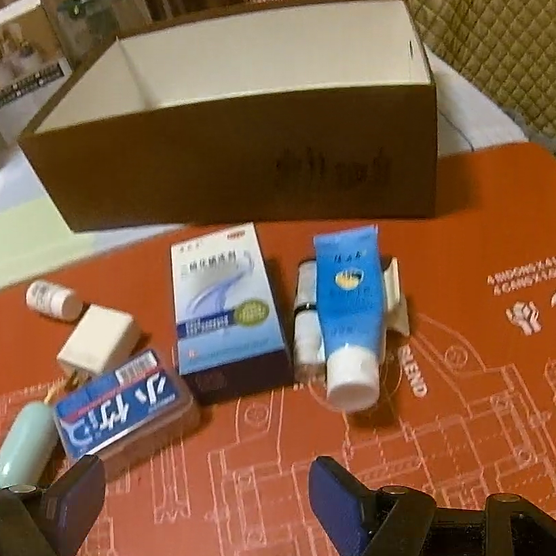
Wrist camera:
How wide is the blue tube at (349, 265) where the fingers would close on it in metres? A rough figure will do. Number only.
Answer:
0.04
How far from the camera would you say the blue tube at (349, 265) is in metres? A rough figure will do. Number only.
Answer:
0.32
